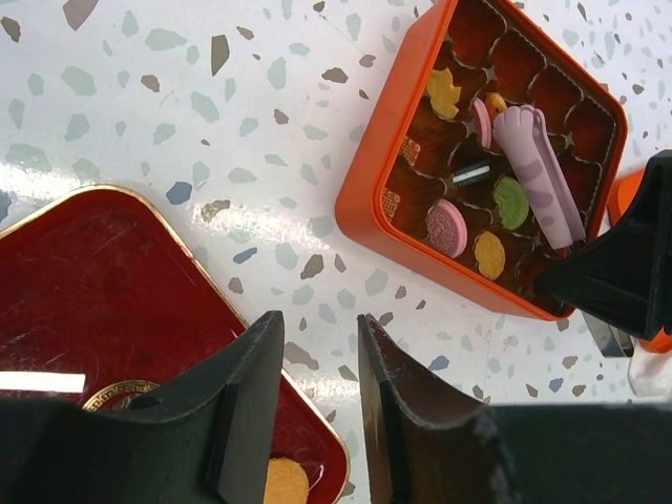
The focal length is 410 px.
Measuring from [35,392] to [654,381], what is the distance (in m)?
0.516

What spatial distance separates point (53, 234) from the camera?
0.705 feet

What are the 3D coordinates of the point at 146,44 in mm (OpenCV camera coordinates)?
(-114, -123, 236)

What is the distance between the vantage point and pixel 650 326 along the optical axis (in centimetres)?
21.5

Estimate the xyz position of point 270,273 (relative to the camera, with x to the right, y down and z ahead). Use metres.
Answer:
(-0.047, 0.012, 0.265)

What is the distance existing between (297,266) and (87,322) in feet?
0.408

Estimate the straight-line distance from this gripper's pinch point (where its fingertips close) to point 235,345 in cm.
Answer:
4.5

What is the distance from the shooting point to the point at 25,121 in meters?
0.213

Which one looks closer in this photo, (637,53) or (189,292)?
(189,292)

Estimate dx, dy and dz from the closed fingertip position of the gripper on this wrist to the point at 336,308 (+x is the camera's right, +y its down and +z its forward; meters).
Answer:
(0.004, 0.012, 0.135)

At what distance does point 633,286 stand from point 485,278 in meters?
0.080

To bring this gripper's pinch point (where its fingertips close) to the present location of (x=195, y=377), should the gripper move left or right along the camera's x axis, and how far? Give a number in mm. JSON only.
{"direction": "left", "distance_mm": 23}

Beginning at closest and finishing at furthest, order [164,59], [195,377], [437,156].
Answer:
[195,377], [164,59], [437,156]

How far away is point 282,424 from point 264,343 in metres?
0.177

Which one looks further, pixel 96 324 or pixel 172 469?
pixel 96 324

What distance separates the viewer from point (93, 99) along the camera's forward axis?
0.739ft

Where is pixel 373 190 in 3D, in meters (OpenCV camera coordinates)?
(0.018, -0.037, 0.236)

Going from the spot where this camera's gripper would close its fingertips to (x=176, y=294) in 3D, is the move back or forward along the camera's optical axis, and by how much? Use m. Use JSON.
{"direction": "forward", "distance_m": 0.092}

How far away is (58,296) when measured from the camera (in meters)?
0.216

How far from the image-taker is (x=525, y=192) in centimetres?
27.2

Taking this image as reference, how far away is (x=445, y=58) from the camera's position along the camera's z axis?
27.3 cm

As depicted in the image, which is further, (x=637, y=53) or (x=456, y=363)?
(x=637, y=53)

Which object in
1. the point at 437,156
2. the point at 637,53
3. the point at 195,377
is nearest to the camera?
the point at 195,377

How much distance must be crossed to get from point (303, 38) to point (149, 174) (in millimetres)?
138

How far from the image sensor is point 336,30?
285 millimetres

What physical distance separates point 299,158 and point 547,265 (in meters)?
0.203

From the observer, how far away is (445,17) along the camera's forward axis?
0.255m
